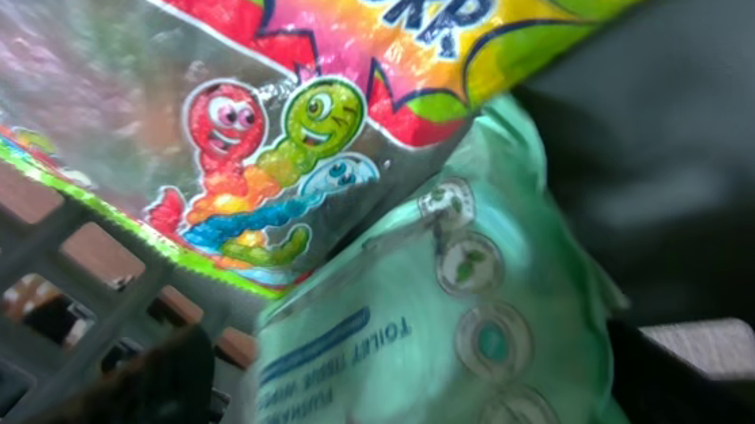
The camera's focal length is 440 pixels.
### How far does the hand have to reach forward to get level with the packet at column 250, row 84? Tell me briefly.
Something like 0.6 inches.

### The packet at column 250, row 84 sideways from the fingers: how far? Tell me briefly.
Maybe 1.2 inches to the left.

### Up or down in my own frame, to aim at the packet at column 250, row 84? Tell me briefly.
Up, toward the packet at column 250, row 84.

